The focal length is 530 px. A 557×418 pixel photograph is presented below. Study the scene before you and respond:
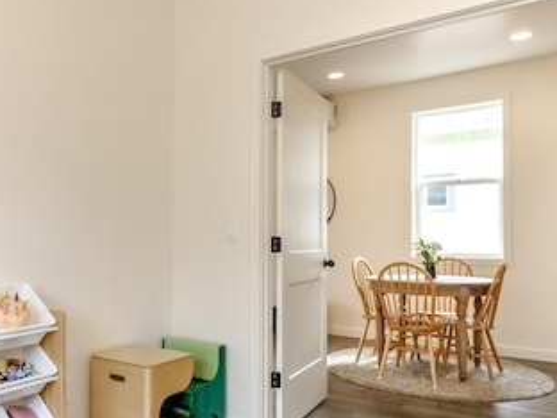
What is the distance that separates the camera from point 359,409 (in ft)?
11.0

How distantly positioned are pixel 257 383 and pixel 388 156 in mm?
3459

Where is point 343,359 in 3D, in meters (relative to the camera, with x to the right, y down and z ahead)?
(0.55, 1.33, 4.66)

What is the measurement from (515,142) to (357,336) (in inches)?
93.0

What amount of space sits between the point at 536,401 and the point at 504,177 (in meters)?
2.13

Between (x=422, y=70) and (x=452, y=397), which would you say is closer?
(x=452, y=397)

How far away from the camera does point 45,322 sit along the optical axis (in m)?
2.00

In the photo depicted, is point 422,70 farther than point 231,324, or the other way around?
point 422,70

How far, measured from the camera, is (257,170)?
2.83 m

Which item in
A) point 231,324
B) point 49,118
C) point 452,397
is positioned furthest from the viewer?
point 452,397

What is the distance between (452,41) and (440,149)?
1.32 meters

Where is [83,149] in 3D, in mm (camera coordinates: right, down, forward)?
(-984, -300, 2557)

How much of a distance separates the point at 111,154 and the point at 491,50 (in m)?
3.38

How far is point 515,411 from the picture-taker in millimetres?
3474

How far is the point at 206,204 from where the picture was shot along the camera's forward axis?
9.76 ft

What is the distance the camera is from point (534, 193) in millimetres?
5061

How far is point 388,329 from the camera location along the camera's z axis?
4720mm

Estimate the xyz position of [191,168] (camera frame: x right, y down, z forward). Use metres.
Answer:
(-0.51, -0.23, 3.05)

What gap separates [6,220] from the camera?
216 centimetres

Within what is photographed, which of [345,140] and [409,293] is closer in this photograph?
[409,293]

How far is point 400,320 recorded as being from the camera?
4.21m

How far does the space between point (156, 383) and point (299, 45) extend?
1788mm

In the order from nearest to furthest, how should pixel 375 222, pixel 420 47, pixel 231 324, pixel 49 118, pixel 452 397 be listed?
pixel 49 118 → pixel 231 324 → pixel 452 397 → pixel 420 47 → pixel 375 222
